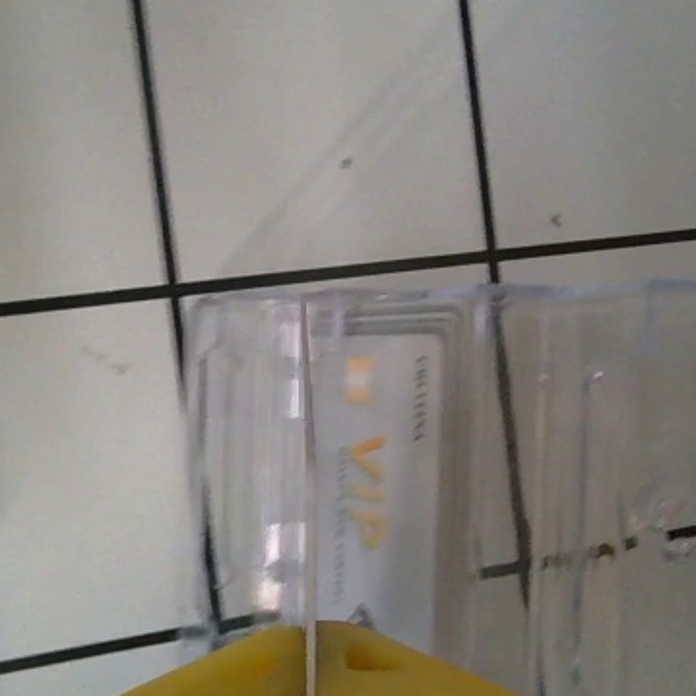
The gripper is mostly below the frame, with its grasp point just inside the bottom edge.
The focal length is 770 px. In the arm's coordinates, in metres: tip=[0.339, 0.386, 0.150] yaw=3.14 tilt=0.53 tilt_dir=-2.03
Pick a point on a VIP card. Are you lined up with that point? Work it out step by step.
VIP card: pixel (375, 491)
Going straight down, the gripper lands at: (186, 503)
Offset right in the picture ≈ 0.056 m
Offset up in the picture ≈ 0.001 m
Picture right, in the arm's axes = (cos(yaw), sin(yaw)) = (cos(3.14), sin(3.14)) = (-1.000, 0.002)
Picture up, in the arm's axes = (-sin(yaw), cos(yaw)) = (-0.002, -1.000)
Move = offset right · picture right + offset up · picture up = 0.056 · (-1.000, 0.002) + 0.001 · (-0.002, -1.000) = (-0.056, -0.001) m
Target = tip + move = (0.339, 0.386) + (-0.056, -0.001) = (0.283, 0.385) m
Distance to move = √((-0.056)² + (-0.001)²) = 0.056 m
Lined up (within 0.02 m)? 0.056 ≥ 0.02, so no
